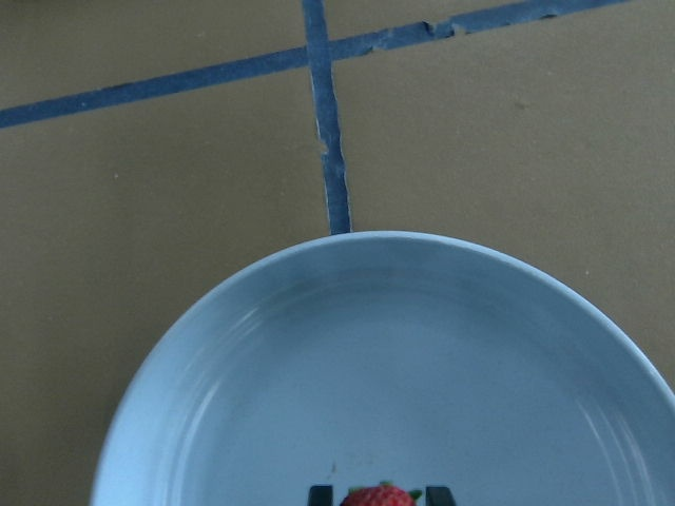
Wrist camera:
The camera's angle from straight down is 13°.
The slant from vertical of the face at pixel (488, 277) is 42°.
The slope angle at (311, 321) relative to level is 19°.
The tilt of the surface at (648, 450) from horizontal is 47°.
